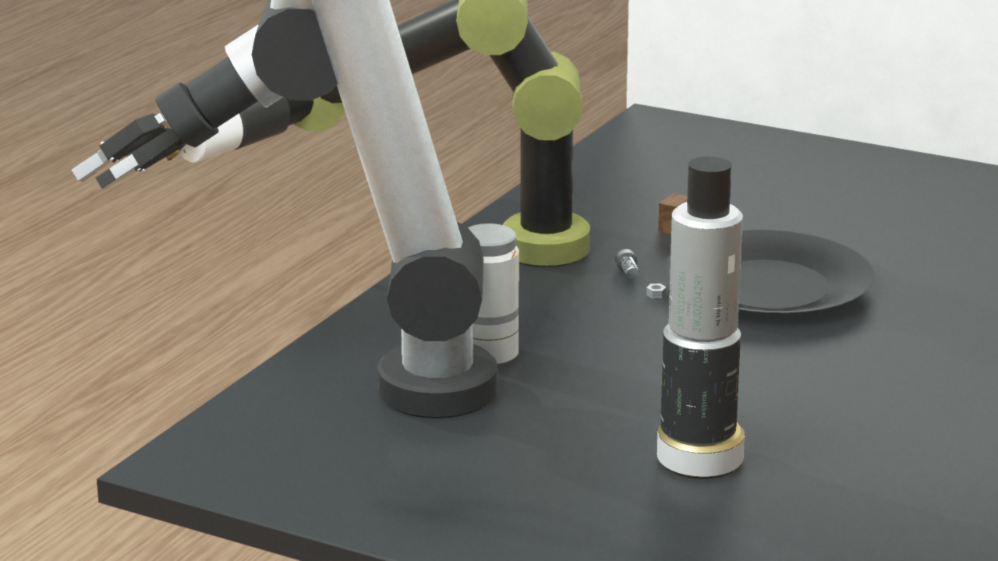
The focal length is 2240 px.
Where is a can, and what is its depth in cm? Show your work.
Location: (699, 389)
Edge pixels: (662, 384), (738, 387)
Span in pixels = √((738 − 662)² + (387 − 384)²) = 76 px
True span ≈ 7.2 cm
Depth = focal length × true span ÷ span in pixels = 2240 × 7.2 ÷ 76 = 212.2 cm
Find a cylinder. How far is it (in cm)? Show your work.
Location: (709, 188)
Edge pixels: (708, 218), (710, 157)
Span in pixels = √((710 − 708)² + (218 − 157)²) = 61 px
True span ≈ 5.8 cm
Depth = focal length × true span ÷ span in pixels = 2240 × 5.8 ÷ 61 = 213.0 cm
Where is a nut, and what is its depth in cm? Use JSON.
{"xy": [656, 291], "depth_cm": 256.3}
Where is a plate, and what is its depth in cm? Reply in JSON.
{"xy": [798, 272], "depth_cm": 262.5}
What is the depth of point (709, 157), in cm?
209.8
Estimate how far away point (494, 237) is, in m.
2.363
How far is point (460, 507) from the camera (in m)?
2.129
